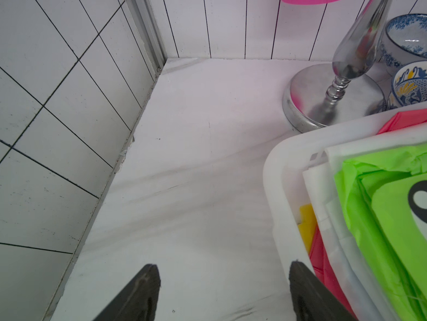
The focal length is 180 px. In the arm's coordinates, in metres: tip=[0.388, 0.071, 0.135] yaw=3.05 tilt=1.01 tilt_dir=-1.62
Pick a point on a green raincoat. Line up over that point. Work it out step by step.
Green raincoat: pixel (416, 227)
Spot straight below the gripper: (222, 275)
Gap right in the picture ≈ 0.110 m
Gap up in the picture ≈ 0.018 m
Picture right, in the arm's axes = (cos(yaw), sin(yaw)) = (cos(3.05), sin(3.05)) = (-0.996, 0.091)
Picture up, in the arm's axes = (-sin(yaw), cos(yaw)) = (-0.091, -0.996)
Move = gap right × picture right + gap up × picture up = 0.110 × (-0.996, 0.091) + 0.018 × (-0.091, -0.996) = (-0.111, -0.008) m
Target = tip + move = (0.388, 0.071) + (-0.111, -0.008) = (0.277, 0.063) m
Length of the move = √((-0.111)² + (-0.008)²) = 0.111 m
Lined up already (within 0.02 m)? 0.111 ≥ 0.02, so no
